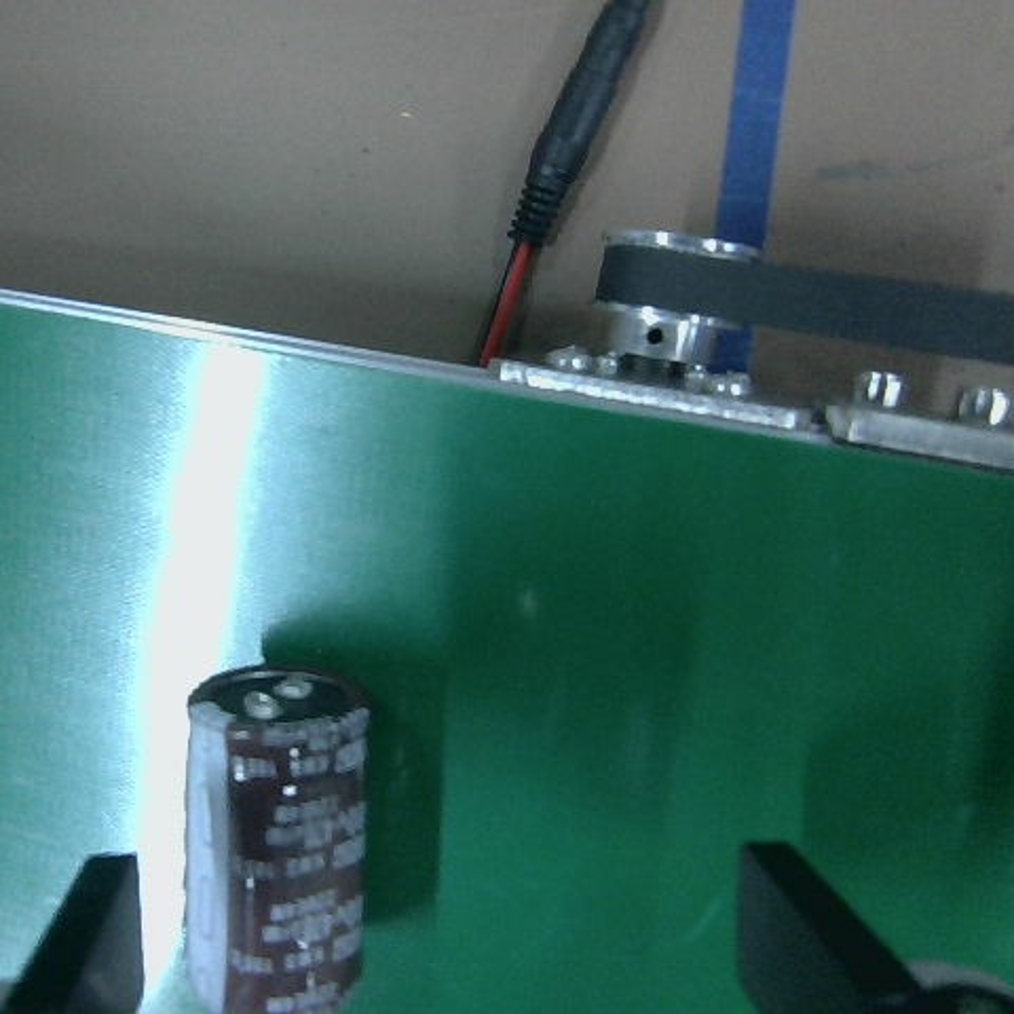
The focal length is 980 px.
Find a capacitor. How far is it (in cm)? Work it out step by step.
Position in the image: (277, 734)
Endpoints: (187, 838), (364, 843)
Size in the image = sqrt((364 - 187)^2 + (843 - 838)^2) = 177 px
True size ≈ 2.8 cm
Distance from the camera = focal length * true size / size in the image = 980 * 2.8 / 177 = 15.5 cm
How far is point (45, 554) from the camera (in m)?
0.185
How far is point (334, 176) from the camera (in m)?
0.225
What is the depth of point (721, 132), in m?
0.201
